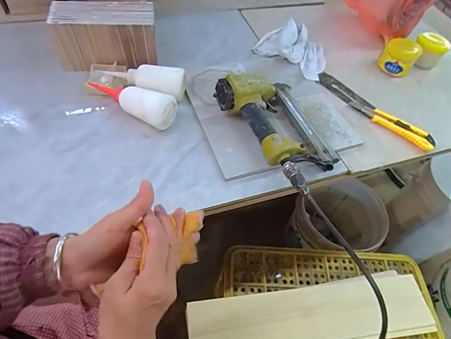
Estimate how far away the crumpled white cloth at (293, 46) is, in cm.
73.6
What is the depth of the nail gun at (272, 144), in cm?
56.0
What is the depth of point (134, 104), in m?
0.540
